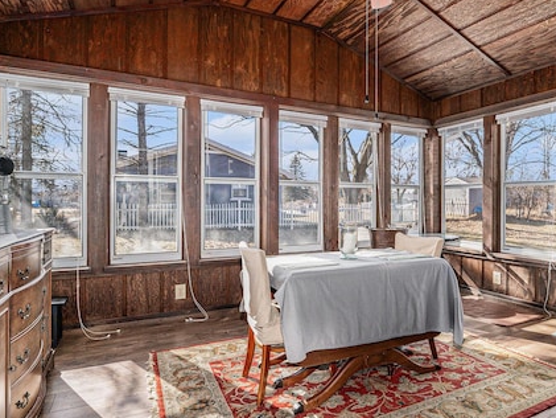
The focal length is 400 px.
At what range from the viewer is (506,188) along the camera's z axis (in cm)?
470

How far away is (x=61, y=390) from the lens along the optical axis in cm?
270

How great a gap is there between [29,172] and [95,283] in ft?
3.86

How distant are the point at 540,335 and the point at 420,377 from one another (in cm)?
162

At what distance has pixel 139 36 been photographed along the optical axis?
4092 millimetres

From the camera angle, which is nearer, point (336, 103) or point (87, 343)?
point (87, 343)

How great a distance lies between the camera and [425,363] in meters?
2.91

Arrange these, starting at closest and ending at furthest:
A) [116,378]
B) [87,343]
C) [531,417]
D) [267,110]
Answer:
[531,417] < [116,378] < [87,343] < [267,110]

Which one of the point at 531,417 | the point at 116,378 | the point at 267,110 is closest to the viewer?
the point at 531,417

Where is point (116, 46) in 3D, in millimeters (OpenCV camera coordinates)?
(-1546, -1575, 4029)

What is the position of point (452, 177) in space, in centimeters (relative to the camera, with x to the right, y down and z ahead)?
(247, -44, 541)

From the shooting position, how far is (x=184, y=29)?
13.9ft

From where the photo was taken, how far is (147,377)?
286 cm

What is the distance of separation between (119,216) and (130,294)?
782 millimetres

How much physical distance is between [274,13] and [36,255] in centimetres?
350

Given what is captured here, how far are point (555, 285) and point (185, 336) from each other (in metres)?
3.83

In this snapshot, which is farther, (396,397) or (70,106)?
(70,106)

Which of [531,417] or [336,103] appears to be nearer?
[531,417]

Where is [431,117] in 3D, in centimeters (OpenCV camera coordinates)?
(223, -133, 559)

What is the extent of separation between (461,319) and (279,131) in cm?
291

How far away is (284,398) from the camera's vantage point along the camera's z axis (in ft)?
8.18

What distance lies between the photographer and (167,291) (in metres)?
4.25

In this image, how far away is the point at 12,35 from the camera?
3.72 m
